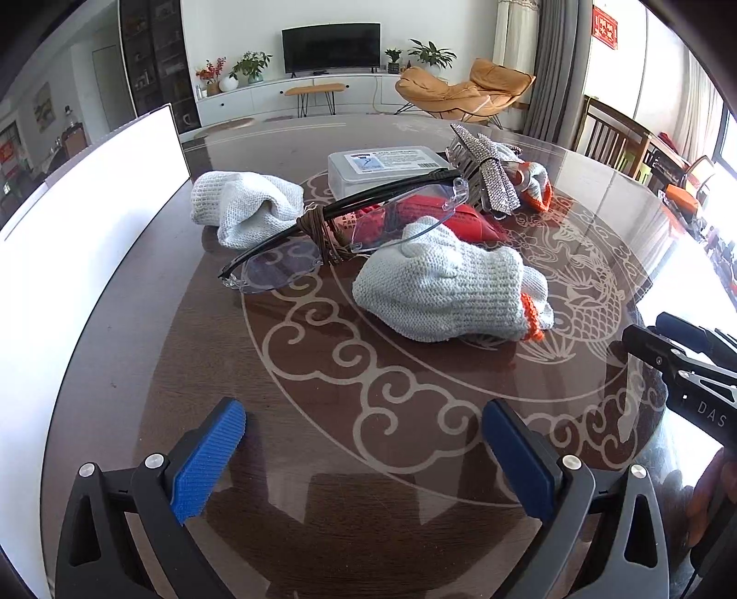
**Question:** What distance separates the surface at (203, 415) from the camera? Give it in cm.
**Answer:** 11.4

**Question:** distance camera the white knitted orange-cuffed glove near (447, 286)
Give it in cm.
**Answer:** 10.8

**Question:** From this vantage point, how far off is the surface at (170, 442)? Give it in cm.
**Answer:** 10.4

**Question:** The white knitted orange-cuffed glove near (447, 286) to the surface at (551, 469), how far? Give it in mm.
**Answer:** 77

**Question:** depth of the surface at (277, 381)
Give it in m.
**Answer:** 0.125

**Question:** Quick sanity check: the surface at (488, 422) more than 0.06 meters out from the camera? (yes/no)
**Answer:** yes

